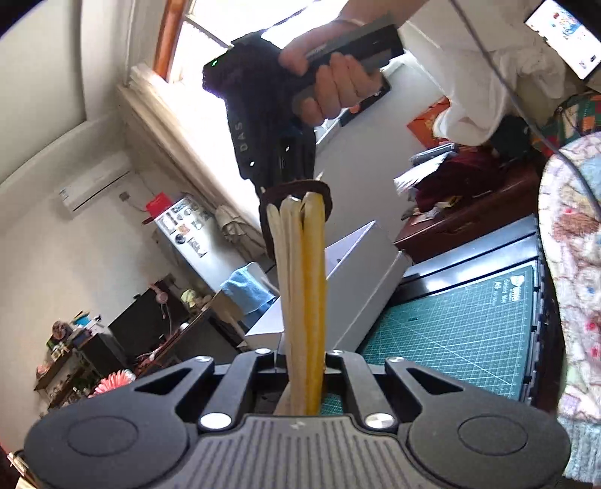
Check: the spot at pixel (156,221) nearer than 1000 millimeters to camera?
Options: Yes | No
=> No
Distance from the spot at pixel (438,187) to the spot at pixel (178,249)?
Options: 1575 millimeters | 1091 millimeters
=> 1575 millimeters
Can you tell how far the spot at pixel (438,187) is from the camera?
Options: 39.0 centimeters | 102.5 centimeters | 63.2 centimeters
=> 63.2 centimeters
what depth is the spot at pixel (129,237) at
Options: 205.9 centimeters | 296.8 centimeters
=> 205.9 centimeters
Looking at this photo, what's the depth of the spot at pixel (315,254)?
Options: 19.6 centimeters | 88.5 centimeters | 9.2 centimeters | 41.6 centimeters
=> 9.2 centimeters
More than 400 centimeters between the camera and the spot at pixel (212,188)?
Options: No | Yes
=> No
